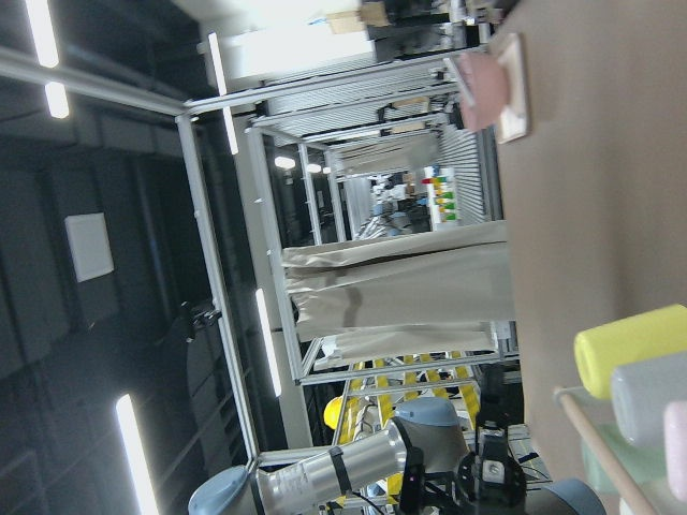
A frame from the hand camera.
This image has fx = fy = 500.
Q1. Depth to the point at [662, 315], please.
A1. approx. 39.9 cm

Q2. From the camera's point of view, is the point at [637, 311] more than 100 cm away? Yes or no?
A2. no

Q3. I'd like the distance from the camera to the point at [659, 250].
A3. approx. 58.5 cm

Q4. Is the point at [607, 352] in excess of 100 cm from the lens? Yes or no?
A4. no

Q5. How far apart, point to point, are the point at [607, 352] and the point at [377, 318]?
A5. approx. 179.7 cm

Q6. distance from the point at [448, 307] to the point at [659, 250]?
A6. approx. 156.6 cm

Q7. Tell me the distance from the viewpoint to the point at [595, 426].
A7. approx. 40.8 cm

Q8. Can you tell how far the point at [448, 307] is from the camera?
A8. approx. 213.3 cm

